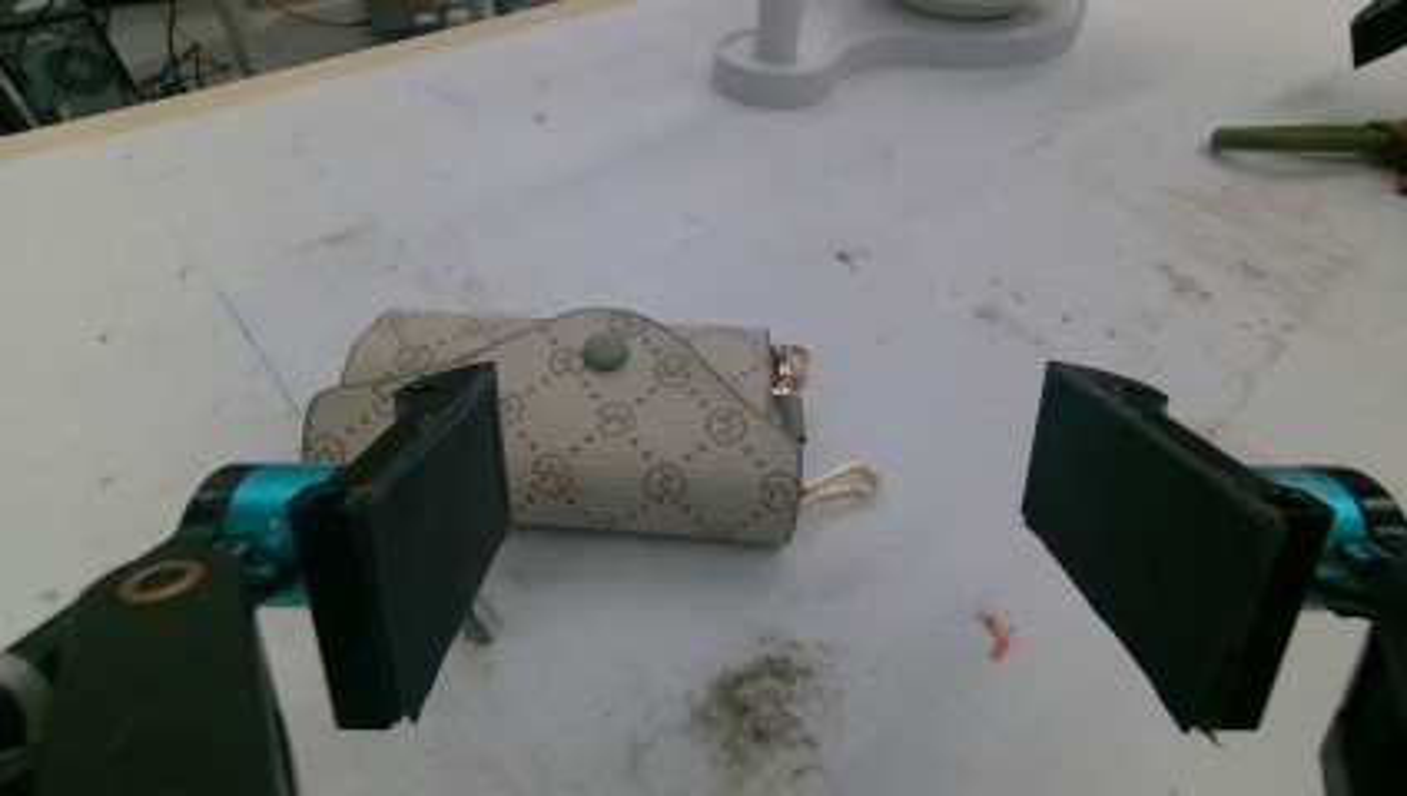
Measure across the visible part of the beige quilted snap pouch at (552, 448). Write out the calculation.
Real span ≈ 5.1 cm
Opposite edges: (546, 526), (564, 311)
Span in the image = sqrt((564 - 546)^2 + (526 - 311)^2) = 216 px
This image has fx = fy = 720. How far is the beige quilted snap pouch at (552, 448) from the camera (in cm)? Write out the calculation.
Distance from the camera = focal length * real span / span in the image = 720 * 5.1 / 216 = 17.0 cm
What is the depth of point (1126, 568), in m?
0.085
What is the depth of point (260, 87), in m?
0.332
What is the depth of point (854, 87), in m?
0.350
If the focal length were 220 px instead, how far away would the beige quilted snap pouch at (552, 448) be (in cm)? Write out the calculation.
Distance from the camera = focal length * real span / span in the image = 220 * 5.1 / 216 = 5.2 cm
